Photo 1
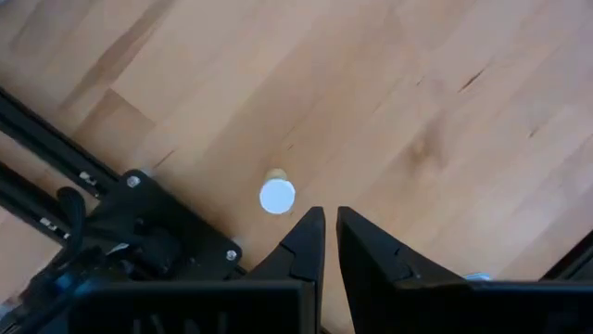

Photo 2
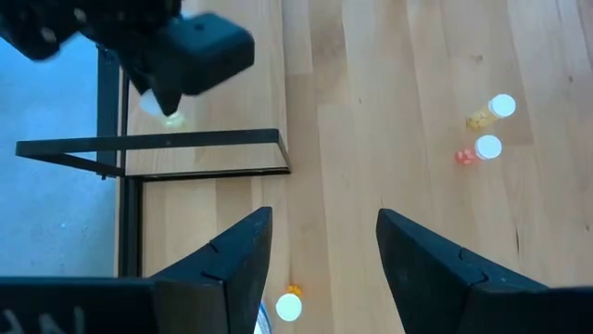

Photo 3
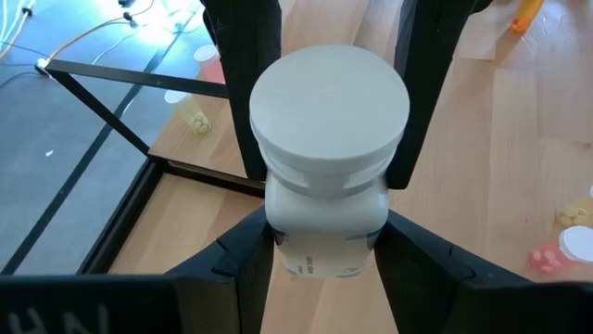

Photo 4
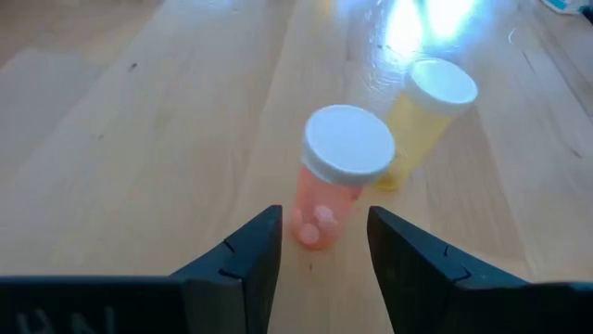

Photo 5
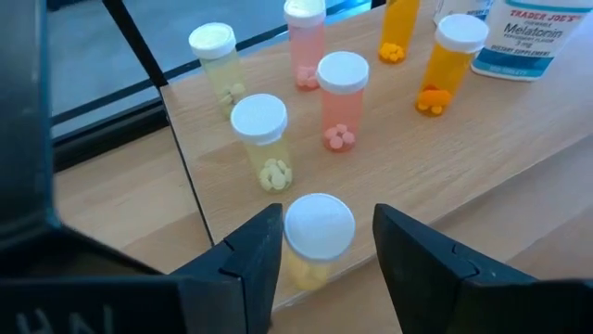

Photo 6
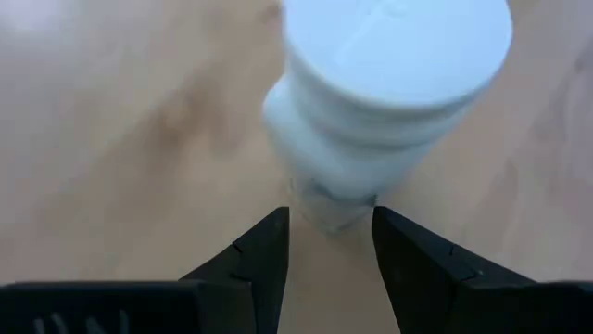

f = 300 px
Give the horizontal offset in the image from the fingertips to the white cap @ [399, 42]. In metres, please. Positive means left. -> -0.009
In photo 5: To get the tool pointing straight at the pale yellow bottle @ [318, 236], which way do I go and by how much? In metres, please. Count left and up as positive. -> [0.003, -0.005]
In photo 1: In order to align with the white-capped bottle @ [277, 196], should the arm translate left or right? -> left
